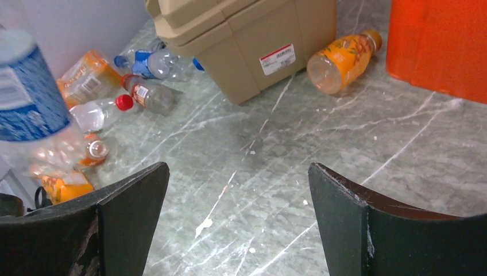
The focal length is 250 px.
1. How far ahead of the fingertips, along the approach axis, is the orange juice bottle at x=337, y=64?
20.7 cm
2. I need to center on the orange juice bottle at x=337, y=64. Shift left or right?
right
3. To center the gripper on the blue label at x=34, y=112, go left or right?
left
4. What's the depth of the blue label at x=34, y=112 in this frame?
19.4 cm
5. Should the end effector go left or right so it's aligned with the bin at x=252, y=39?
right
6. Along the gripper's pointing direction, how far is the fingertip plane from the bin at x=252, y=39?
23.3 cm
